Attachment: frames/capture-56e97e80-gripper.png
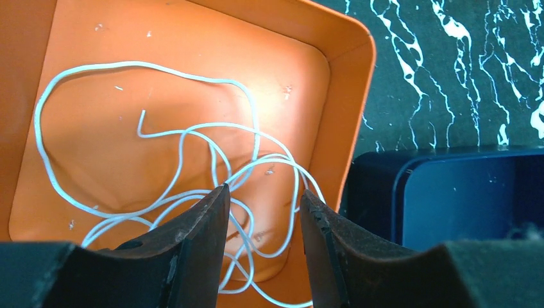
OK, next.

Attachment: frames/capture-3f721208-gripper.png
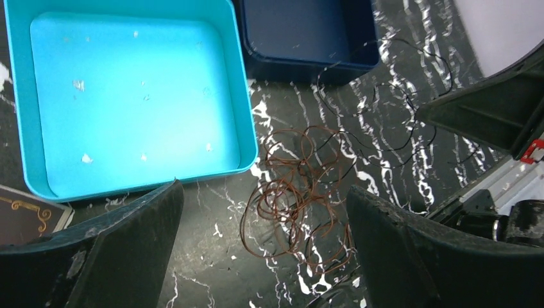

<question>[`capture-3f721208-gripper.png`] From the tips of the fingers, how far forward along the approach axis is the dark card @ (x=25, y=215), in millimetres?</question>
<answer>24 mm</answer>
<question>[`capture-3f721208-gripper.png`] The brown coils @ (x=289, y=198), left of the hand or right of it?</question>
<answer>right</answer>
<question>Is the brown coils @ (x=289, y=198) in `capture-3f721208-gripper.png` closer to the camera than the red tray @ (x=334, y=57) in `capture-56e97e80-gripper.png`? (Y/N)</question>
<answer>N</answer>
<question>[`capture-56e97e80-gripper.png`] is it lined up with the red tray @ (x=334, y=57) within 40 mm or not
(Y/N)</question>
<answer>N</answer>
